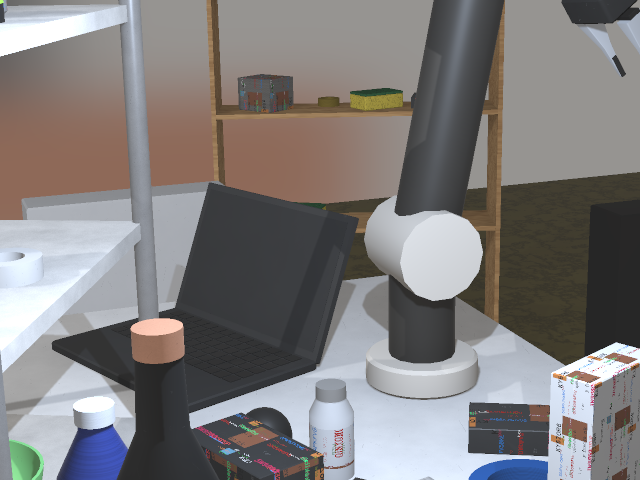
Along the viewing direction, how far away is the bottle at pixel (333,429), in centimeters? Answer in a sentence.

The depth is 110.3 centimeters.

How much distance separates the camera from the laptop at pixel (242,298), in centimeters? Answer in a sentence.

Its depth is about 152.2 centimeters.

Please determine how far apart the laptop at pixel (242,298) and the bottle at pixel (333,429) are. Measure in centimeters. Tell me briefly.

44.7 centimeters or so.

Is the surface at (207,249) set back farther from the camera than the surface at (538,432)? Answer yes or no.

Yes

